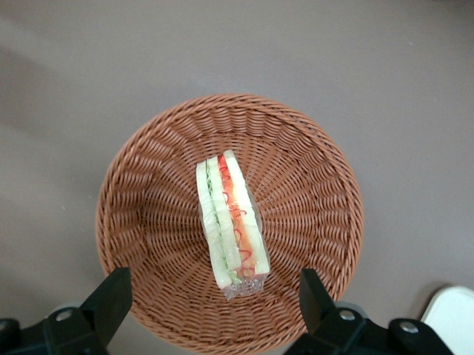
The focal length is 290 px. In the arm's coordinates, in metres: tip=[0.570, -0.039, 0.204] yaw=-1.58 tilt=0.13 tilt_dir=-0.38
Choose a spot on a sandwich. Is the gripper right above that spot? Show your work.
Sandwich: at (231, 222)
Spot straight below the gripper: (220, 233)
Offset right in the picture ~ 0.010 m
Offset up in the picture ~ 0.010 m
Picture right, in the arm's axes = (cos(yaw), sin(yaw)) = (cos(-1.58), sin(-1.58)) = (-0.009, -1.000)
Picture up, in the arm's axes = (-sin(yaw), cos(yaw)) = (1.000, -0.009)
Move = offset right * picture right + offset up * picture up = 0.010 * (-0.009, -1.000) + 0.010 * (1.000, -0.009) = (0.010, -0.010) m
Goal = tip + move = (0.570, -0.039) + (0.010, -0.010) = (0.580, -0.049) m
Length of the move = sqrt(0.010**2 + (-0.010)**2) = 0.014 m
Lined up (within 0.02 m)? 0.014 < 0.02, so yes
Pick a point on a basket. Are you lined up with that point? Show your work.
Basket: at (148, 222)
Spot straight below the gripper: (220, 233)
Offset right in the picture ~ -0.090 m
Offset up in the picture ~ -0.005 m, ignoring height (the point only appears above the landing spot because of the viewpoint)
Picture right, in the arm's axes = (cos(yaw), sin(yaw)) = (cos(-1.58), sin(-1.58)) = (-0.009, -1.000)
Picture up, in the arm's axes = (-sin(yaw), cos(yaw)) = (1.000, -0.009)
Move = offset right * picture right + offset up * picture up = -0.090 * (-0.009, -1.000) + (-0.005) * (1.000, -0.009) = (-0.004, 0.090) m
Goal = tip + move = (0.570, -0.039) + (-0.004, 0.090) = (0.566, 0.051) m
Length of the move = sqrt((-0.004)**2 + 0.090**2) = 0.090 m
Lined up (within 0.02 m)? 0.090 >= 0.02, so no
